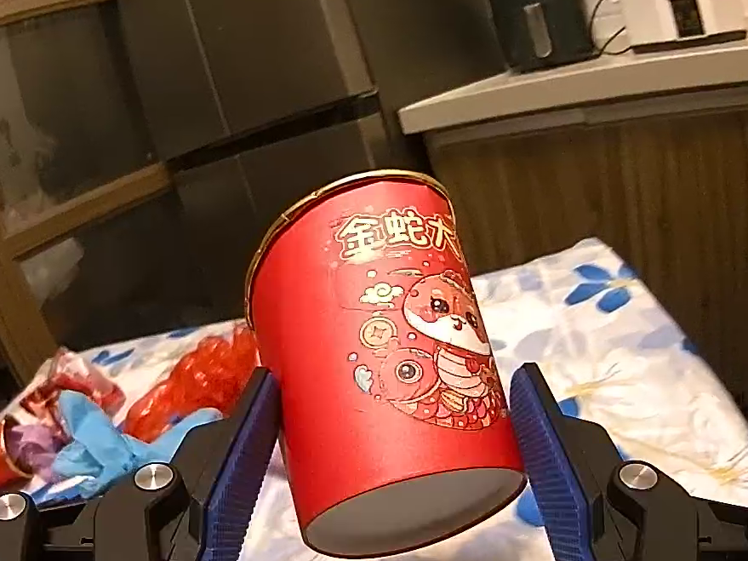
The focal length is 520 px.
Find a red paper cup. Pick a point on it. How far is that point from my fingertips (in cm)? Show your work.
Where the fingertips would meet: pixel (399, 393), depth ≈ 12.9 cm
Red paper cup: pixel (361, 309), depth ≈ 10.7 cm
Ahead = object depth - fingertip depth = 10.7 - 12.9 = -2.2 cm
Right of the fingertips ≈ -0.8 cm
Down from the fingertips ≈ -2.4 cm
Straight-line distance = sqrt(ahead^2 + right^2 + down^2) = sqrt((-2.2)^2 + (-0.8)^2 + (-2.4)^2) = 3.4 cm
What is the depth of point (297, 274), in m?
0.12
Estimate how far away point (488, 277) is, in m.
0.54
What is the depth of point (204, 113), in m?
1.11
